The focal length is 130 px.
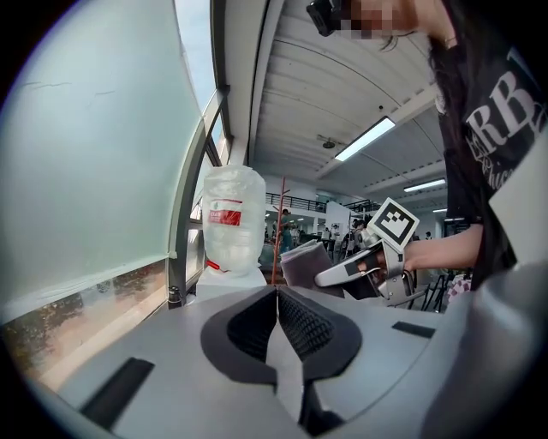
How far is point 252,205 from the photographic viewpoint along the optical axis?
526 millimetres

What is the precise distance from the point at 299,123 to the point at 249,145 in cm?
103.6

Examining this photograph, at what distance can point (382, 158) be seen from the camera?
218.9 centimetres

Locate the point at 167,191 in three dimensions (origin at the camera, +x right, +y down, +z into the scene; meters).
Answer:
(-0.754, -0.200, 0.733)

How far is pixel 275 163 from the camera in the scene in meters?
3.221

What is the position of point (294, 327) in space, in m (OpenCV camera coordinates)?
(0.014, 0.080, 0.079)

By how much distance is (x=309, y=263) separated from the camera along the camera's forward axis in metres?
0.206

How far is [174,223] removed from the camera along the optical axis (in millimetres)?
821

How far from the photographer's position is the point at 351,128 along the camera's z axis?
67.66 inches

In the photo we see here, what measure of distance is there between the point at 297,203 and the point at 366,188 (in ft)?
7.816

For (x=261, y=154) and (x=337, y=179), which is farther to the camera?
(x=337, y=179)

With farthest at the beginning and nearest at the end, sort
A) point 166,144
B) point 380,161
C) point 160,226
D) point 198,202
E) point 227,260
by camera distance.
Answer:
point 380,161, point 198,202, point 160,226, point 166,144, point 227,260

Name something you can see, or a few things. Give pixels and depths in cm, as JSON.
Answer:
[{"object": "dispenser", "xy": [234, 231], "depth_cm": 48.8}, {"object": "cloth", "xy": [302, 263], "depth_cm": 20.5}]

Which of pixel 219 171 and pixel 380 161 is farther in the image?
pixel 380 161

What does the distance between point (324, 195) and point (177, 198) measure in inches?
165.20

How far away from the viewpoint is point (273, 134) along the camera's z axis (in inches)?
86.27

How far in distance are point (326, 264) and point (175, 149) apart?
1108 millimetres

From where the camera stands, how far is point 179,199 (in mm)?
840
